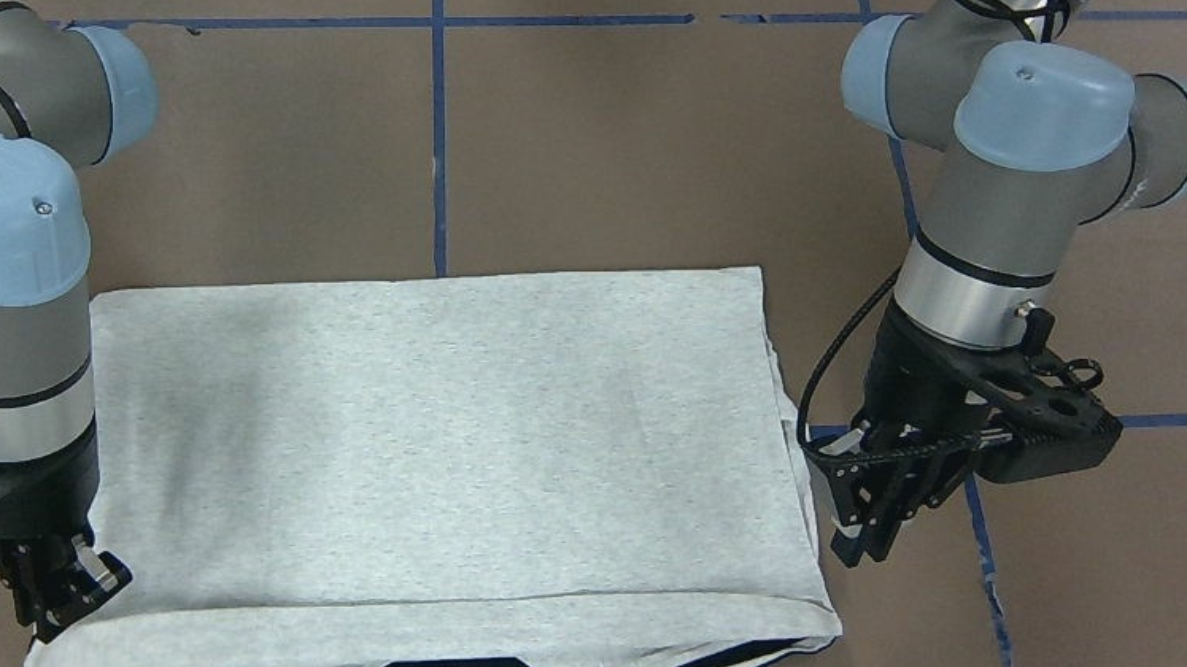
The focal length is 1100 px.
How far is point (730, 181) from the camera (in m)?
0.95
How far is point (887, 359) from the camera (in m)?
0.62
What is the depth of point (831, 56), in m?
1.01
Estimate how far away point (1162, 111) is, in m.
0.59
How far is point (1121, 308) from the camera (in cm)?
91.4
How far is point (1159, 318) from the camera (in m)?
0.91
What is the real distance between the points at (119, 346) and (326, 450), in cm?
18.3
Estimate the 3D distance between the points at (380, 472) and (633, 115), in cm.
38.6
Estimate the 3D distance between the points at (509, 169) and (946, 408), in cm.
44.2
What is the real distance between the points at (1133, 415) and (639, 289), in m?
0.41
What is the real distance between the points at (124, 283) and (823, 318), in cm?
56.5
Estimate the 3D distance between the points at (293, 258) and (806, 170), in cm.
44.6
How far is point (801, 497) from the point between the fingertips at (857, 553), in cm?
9.4
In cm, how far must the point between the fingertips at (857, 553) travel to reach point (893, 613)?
11.2
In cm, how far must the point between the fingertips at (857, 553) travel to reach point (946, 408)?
14.8
